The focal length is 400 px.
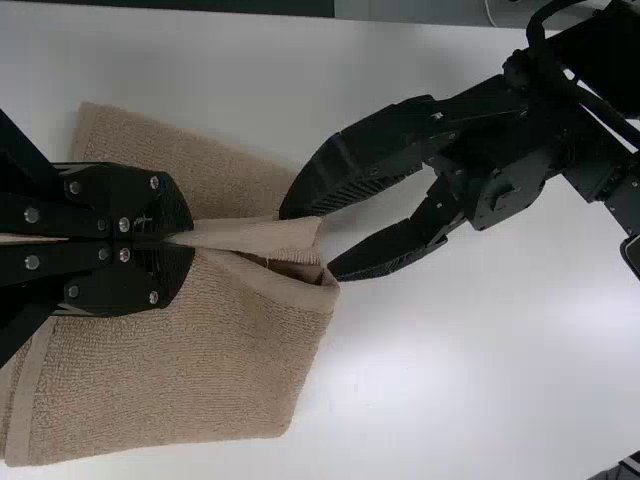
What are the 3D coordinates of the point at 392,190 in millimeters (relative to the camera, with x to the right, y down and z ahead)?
(59, -41, 342)

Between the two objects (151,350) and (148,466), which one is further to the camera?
(148,466)

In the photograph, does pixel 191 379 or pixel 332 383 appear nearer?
pixel 191 379

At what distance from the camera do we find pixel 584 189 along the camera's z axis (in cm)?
23.8

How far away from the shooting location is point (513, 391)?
0.467 metres

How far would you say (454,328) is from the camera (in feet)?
1.332

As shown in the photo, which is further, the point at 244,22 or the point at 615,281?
the point at 615,281

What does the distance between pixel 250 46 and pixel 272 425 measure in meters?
0.275

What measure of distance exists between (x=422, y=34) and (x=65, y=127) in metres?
0.272

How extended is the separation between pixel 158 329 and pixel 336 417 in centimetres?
20.0

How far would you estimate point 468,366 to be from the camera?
42.6 centimetres

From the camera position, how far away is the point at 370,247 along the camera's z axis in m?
0.300

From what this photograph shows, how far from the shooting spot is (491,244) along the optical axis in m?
0.402

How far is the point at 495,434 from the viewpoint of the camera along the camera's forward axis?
1.541ft

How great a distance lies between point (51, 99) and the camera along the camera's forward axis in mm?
233

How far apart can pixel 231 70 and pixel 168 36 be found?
0.043 meters

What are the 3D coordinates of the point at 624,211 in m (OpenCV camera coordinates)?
(0.169, -0.015, 0.220)
